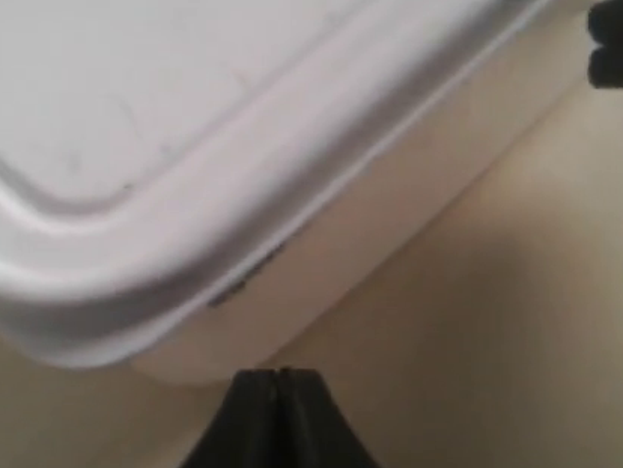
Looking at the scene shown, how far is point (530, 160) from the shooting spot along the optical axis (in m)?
0.157

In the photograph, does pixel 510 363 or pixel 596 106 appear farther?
pixel 596 106

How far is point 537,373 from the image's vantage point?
138 mm

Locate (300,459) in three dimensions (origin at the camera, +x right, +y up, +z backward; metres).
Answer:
(-0.001, -0.027, -0.088)

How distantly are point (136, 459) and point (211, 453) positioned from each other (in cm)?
5.9

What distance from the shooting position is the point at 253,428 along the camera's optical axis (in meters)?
0.095

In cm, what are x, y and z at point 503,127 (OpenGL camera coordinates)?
(4.0, 2.2, -15.6)

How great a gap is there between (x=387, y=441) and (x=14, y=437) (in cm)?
7.3

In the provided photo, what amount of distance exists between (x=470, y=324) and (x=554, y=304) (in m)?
0.016

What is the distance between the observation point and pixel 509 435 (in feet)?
0.442

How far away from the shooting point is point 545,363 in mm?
139

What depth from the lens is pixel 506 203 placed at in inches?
6.04

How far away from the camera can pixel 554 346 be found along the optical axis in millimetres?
140

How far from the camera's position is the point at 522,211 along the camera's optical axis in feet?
0.499
